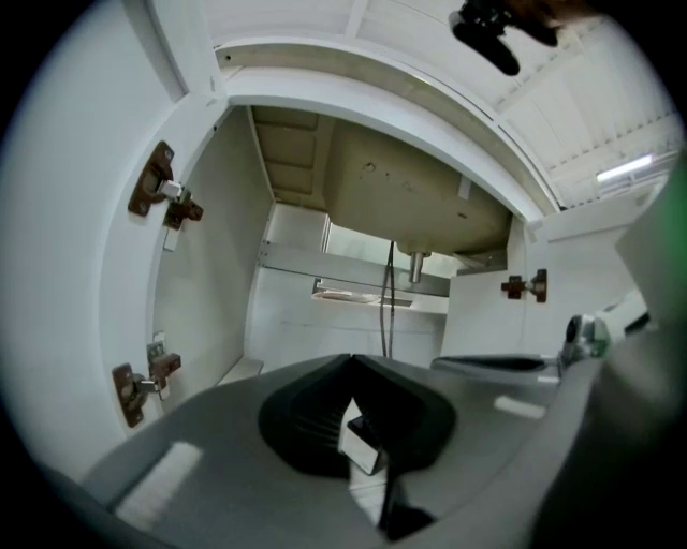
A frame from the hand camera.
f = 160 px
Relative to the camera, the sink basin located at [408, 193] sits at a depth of 10.2 in.
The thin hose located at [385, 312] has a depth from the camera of 23.9 in.
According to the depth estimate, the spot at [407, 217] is 13.0 in from the camera.
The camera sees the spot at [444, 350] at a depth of 16.0 in.
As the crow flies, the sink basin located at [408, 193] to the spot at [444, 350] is 17.1 in.
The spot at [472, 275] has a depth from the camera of 14.7 in.
